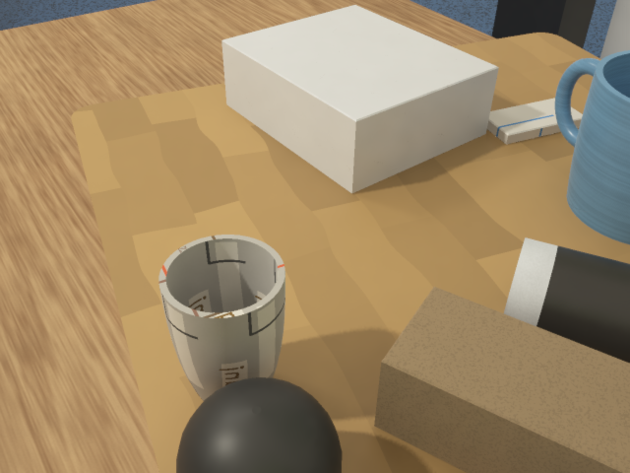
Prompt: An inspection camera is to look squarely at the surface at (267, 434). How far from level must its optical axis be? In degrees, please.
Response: 70

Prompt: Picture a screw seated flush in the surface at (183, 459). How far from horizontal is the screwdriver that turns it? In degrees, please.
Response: 25

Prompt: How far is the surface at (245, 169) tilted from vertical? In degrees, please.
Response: 90

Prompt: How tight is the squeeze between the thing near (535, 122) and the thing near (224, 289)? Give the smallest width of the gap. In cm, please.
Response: 25.6

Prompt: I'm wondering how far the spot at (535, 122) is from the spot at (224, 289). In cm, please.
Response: 29.4

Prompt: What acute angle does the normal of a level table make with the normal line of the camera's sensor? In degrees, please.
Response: 52

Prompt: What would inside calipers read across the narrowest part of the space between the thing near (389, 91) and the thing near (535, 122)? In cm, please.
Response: 0.5

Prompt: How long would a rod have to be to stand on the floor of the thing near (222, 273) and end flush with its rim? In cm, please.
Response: 6.6

